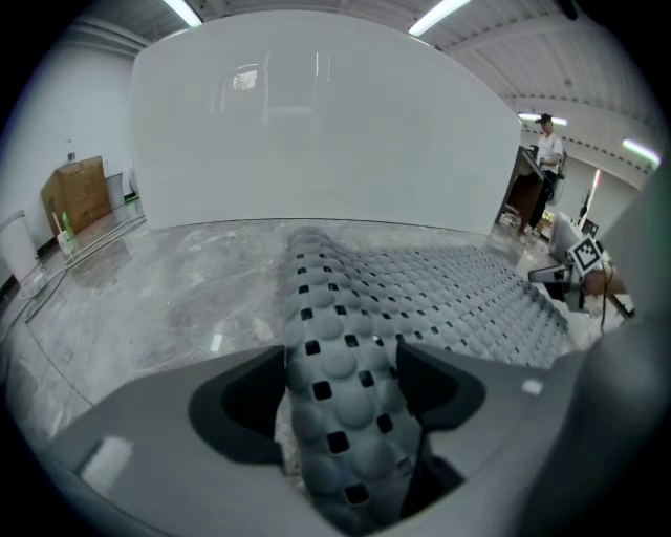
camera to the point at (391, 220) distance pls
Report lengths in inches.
19

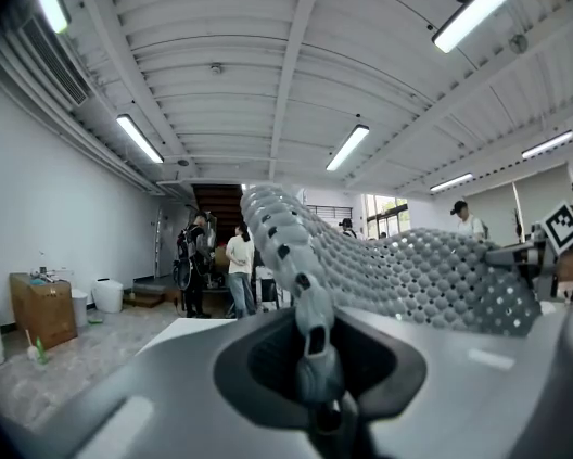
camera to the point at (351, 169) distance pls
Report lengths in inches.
136

